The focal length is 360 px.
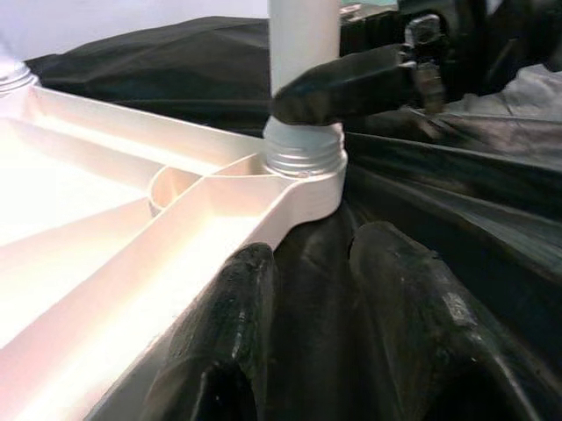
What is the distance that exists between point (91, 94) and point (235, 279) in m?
0.323

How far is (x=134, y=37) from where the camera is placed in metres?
0.434

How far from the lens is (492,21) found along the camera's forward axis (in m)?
0.140

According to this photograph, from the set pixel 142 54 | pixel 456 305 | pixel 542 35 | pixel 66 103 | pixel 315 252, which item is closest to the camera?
pixel 456 305

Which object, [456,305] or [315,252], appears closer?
[456,305]

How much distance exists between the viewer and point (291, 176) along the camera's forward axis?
0.620ft

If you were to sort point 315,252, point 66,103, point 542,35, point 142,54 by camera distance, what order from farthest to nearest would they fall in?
1. point 142,54
2. point 66,103
3. point 315,252
4. point 542,35

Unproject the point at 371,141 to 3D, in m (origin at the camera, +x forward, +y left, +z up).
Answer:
(0.247, -0.060, 0.047)

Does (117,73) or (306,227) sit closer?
(306,227)

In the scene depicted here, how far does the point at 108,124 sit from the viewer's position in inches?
10.58

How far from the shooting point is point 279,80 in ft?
0.573

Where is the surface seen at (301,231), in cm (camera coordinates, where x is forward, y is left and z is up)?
(20.1, -1.0, -1.2)

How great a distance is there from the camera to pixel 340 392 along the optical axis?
0.437ft

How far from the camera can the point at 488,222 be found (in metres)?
0.195

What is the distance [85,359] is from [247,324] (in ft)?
0.385

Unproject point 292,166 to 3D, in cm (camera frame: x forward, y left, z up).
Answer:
(18.8, -0.4, 2.3)

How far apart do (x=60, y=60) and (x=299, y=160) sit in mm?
334

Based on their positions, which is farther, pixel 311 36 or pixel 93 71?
pixel 93 71

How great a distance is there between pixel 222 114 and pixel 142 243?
0.524ft

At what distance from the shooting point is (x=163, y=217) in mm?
175

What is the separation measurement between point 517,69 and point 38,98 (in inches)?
13.25

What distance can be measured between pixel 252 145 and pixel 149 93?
0.536 feet

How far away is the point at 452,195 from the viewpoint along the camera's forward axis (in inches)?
8.48
